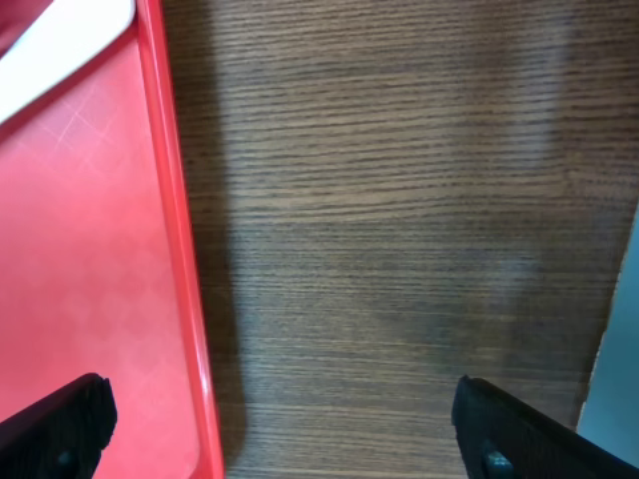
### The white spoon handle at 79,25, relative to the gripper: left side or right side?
Left.

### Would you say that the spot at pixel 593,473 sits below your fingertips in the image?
Yes.

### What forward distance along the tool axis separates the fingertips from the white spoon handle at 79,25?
Approx. 8.9cm.

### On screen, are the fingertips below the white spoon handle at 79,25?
Yes.

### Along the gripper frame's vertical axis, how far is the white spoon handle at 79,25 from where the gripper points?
Up 7.6cm.

